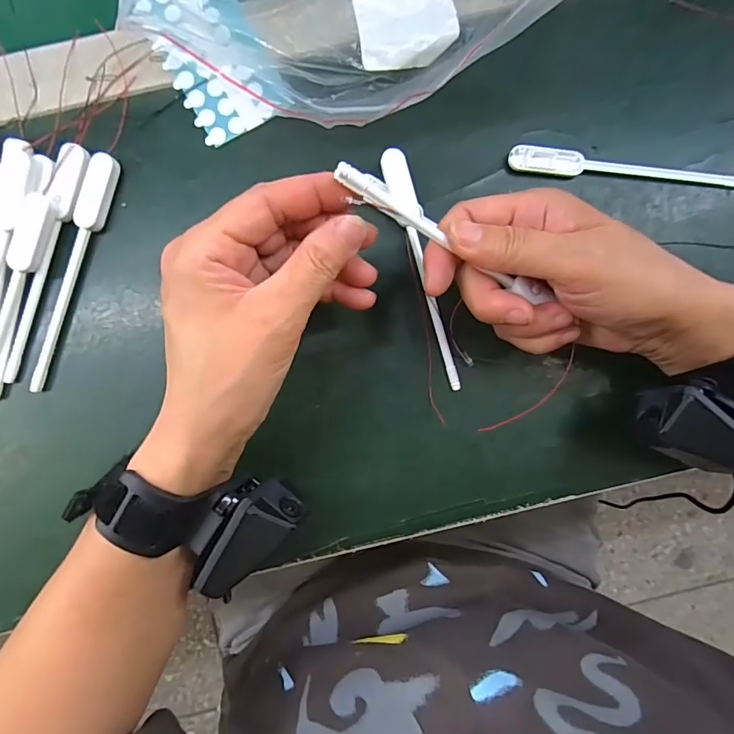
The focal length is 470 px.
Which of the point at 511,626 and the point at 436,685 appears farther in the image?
the point at 511,626

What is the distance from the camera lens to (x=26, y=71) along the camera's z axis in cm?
28.6

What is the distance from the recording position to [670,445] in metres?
0.226

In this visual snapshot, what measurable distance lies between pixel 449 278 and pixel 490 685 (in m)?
0.218

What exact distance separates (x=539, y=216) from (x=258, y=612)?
408 millimetres

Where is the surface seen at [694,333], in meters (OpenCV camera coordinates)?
(0.155, -0.016, 0.219)

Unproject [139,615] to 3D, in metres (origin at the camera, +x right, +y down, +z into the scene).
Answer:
(-0.114, 0.124, 0.235)

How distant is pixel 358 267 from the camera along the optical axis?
229mm

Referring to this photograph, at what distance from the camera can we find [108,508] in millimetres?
207

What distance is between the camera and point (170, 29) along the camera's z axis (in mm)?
286

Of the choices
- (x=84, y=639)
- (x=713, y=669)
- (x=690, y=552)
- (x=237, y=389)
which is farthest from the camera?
(x=690, y=552)

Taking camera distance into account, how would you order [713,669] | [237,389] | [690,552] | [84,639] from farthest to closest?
[690,552], [713,669], [84,639], [237,389]

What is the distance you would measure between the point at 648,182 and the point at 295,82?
221mm

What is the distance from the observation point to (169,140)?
0.289m

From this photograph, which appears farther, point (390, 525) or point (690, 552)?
point (690, 552)

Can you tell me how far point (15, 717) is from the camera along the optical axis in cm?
22.7

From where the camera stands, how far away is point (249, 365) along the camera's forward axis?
0.195m

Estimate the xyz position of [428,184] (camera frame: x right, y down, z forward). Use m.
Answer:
(0.037, -0.109, 0.282)

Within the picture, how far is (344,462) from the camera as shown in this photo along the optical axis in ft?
0.929

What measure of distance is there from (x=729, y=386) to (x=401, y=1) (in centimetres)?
27.7

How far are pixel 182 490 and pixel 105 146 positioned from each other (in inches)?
8.48

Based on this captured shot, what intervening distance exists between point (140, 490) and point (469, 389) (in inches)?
7.27
